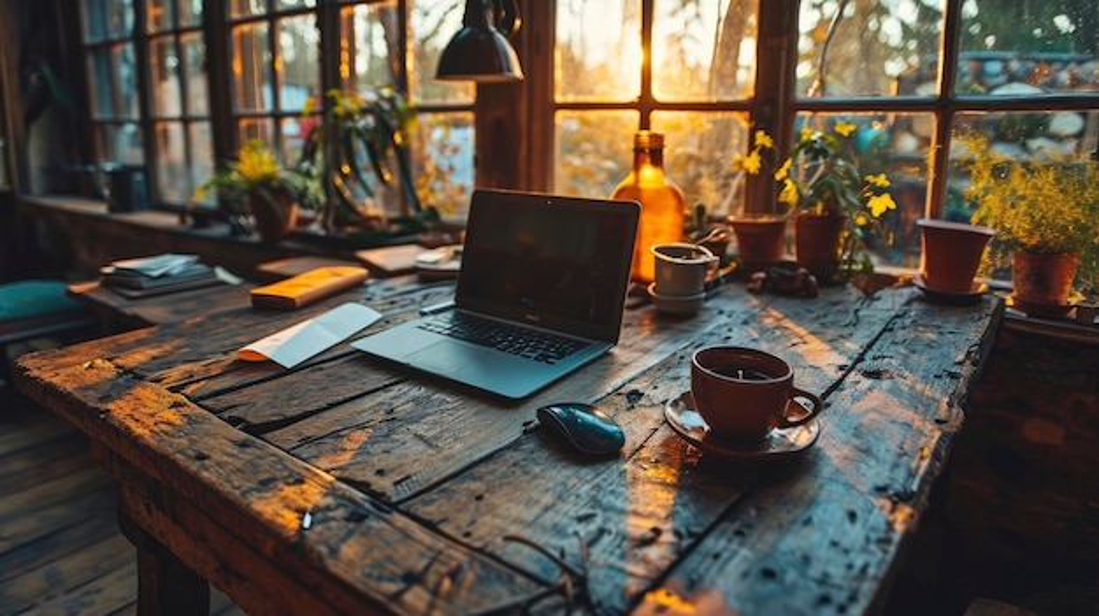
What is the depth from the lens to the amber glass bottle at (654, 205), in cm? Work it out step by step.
Edges: (639, 131), (648, 283)
Real span parallel to the image plane: about 34.1 cm
Apparent span = sqrt((648 - 639)^2 + (283 - 131)^2) = 152 px
Focal length: about 760 px
Distance from the camera = focal length * real span / apparent span = 760 * 34.1 / 152 = 170.5 cm
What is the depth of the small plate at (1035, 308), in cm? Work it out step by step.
Edges: (1005, 299), (1070, 311)
Real span parallel to the image plane: about 12.8 cm
Apparent span = sqrt((1070 - 1005)^2 + (311 - 299)^2) = 66 px
Distance from the camera = focal length * real span / apparent span = 760 * 12.8 / 66 = 147.4 cm
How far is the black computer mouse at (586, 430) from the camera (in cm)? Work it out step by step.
Edges: (545, 405), (618, 454)
Real span parallel to the image plane: about 10.0 cm
Apparent span = sqrt((618 - 545)^2 + (454 - 405)^2) = 88 px
Distance from the camera = focal length * real span / apparent span = 760 * 10.0 / 88 = 86.4 cm
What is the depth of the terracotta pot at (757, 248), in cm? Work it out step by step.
Edges: (749, 216), (749, 274)
Real span parallel to the image plane: about 13.4 cm
Apparent span = 274 - 216 = 58 px
Distance from the camera = focal length * real span / apparent span = 760 * 13.4 / 58 = 175.6 cm
